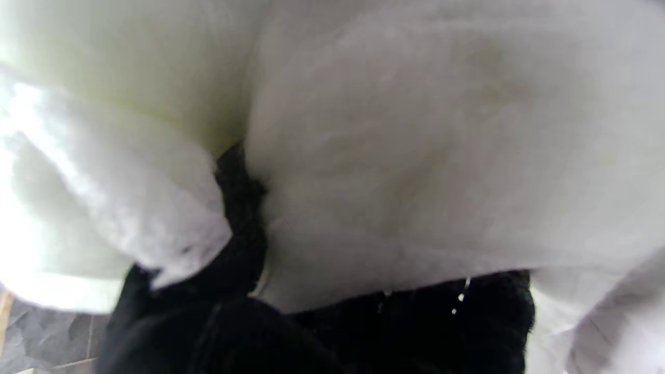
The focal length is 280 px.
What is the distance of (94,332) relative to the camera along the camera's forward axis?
465 millimetres

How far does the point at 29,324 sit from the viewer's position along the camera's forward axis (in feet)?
1.525

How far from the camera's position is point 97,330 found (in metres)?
0.468

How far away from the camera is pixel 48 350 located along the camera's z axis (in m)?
0.446
